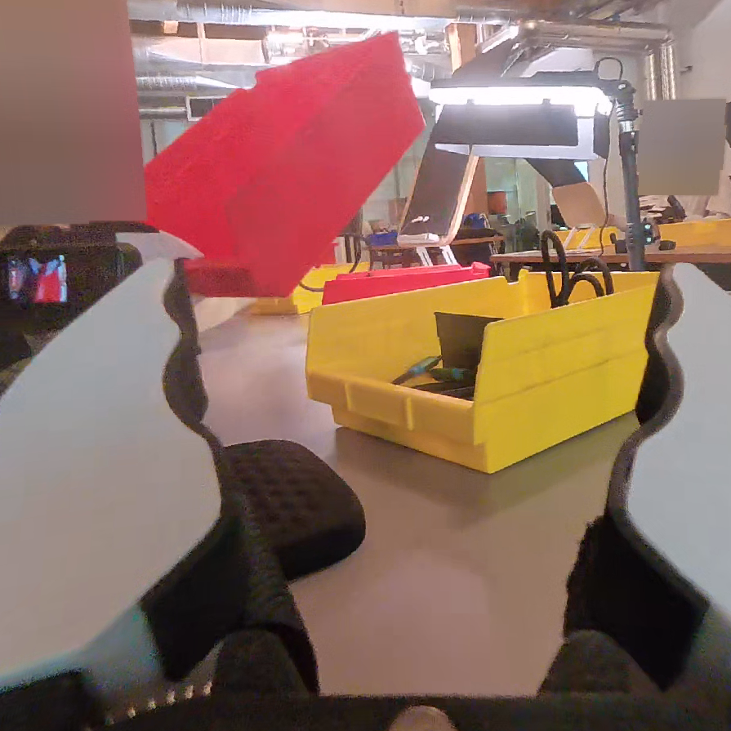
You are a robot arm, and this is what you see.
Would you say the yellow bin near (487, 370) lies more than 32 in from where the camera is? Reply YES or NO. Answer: NO
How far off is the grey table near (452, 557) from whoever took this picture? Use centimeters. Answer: Approximately 33.9 cm
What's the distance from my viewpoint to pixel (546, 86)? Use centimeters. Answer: Approximately 93.2 cm
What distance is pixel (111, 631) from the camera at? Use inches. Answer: Approximately 2.6 in
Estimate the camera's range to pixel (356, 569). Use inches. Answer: Approximately 13.3 in
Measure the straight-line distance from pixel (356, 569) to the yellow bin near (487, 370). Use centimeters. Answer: Approximately 14.5 cm
